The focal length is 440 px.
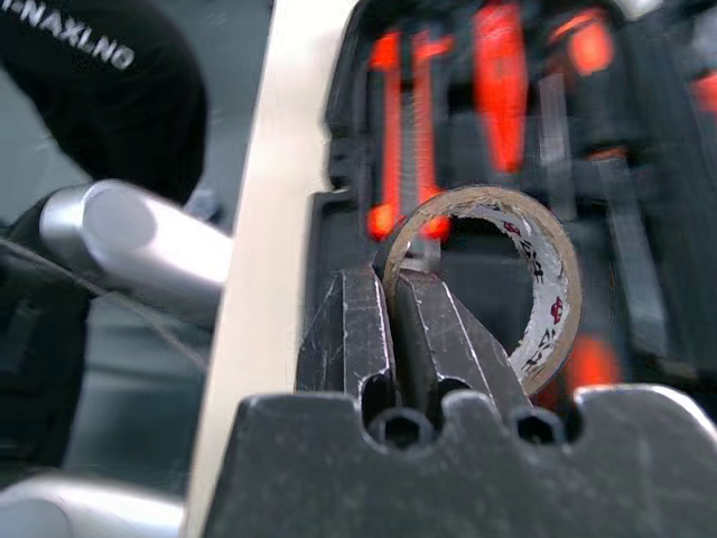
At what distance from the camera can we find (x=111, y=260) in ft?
1.191

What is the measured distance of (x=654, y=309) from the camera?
151mm

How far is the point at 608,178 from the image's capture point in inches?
7.09

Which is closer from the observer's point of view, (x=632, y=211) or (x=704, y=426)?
(x=704, y=426)

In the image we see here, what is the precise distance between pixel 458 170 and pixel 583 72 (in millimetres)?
77

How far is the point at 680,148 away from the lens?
0.171m

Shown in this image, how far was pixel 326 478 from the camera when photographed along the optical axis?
46 millimetres

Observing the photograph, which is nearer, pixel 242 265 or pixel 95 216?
pixel 242 265

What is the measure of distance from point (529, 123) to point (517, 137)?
12 mm

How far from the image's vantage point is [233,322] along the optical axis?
194 mm

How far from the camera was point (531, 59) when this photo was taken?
21.9 cm

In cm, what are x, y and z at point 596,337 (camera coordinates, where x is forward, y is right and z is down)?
(15.2, 8.5, 2.5)

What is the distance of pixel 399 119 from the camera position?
20.9 centimetres

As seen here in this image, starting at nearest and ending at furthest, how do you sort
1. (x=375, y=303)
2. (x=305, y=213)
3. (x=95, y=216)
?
(x=375, y=303) → (x=305, y=213) → (x=95, y=216)

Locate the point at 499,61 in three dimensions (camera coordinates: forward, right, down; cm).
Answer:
(21.6, 7.3, -10.0)

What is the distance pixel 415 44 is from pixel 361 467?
23.2 centimetres

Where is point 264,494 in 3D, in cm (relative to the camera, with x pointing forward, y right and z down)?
(4.4, -0.9, 2.3)

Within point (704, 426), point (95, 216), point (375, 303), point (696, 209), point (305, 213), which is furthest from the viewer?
point (95, 216)

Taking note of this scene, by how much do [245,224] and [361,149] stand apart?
6.5 cm

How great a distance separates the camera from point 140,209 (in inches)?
15.17

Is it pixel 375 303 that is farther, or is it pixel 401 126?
pixel 401 126

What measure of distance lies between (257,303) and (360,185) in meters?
0.069
